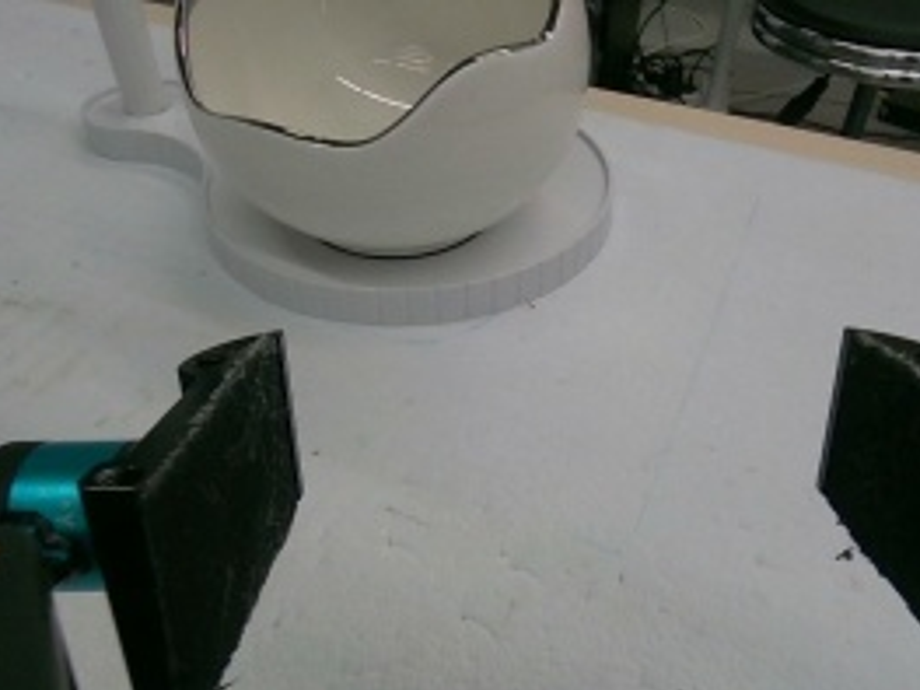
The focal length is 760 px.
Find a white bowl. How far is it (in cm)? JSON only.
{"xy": [466, 103], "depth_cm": 21.1}
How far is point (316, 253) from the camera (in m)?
0.272
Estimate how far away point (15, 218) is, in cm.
31.0
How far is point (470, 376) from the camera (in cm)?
24.7
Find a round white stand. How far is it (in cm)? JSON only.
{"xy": [460, 285], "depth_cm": 26.2}
